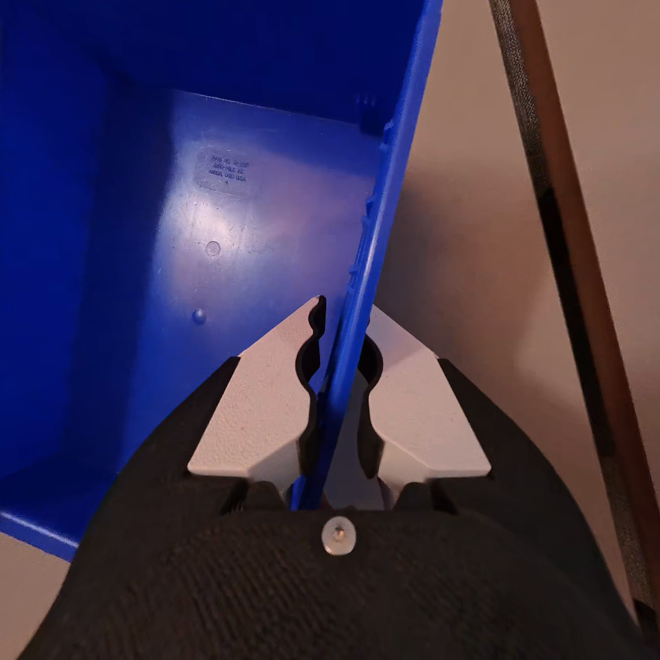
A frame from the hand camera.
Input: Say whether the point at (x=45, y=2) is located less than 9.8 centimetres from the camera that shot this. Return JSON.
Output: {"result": false}
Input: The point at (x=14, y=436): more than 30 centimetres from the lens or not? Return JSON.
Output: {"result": false}
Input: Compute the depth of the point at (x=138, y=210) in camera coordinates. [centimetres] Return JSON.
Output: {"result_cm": 20.9}
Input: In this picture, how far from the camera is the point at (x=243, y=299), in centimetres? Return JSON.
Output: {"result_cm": 19.7}
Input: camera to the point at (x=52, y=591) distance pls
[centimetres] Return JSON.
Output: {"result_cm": 31.6}
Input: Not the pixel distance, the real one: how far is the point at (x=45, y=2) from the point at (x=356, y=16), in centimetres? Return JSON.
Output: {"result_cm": 15.7}
